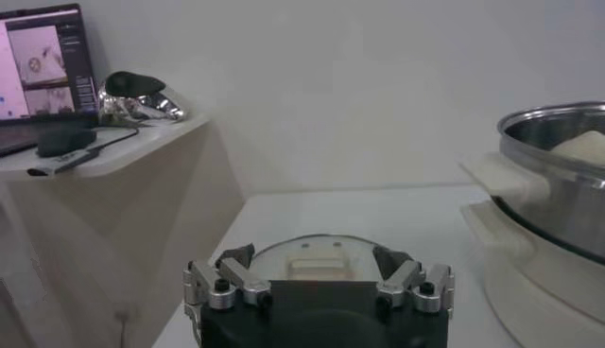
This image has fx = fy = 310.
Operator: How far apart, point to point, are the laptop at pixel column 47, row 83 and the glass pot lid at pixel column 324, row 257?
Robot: 76cm.
